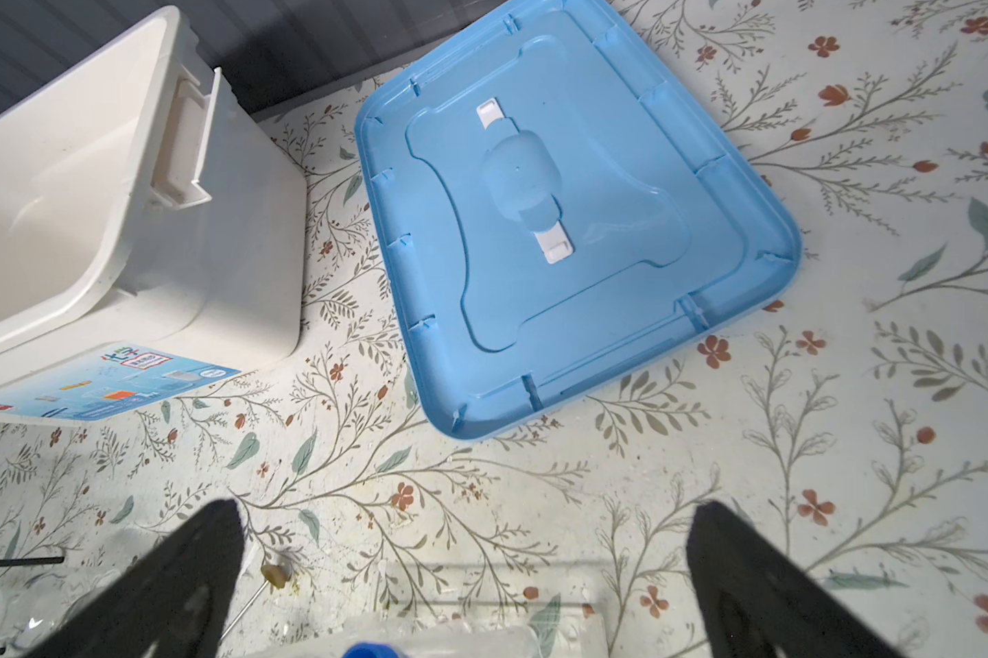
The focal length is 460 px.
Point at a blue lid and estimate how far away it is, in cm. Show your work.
Position in the image: (583, 230)
Edges: (388, 273), (707, 115)
Size in pixels = √((707 − 388)² + (273 − 115)²) = 356 px
Physical size ≈ 25.2 cm
Distance from the camera = focal length × physical size / size in pixels = 460 × 25.2 / 356 = 32.6 cm
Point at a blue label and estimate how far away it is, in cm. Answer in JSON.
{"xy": [116, 379], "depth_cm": 35.7}
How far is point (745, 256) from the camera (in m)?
0.270
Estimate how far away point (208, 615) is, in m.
0.082
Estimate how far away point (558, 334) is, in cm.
29.6
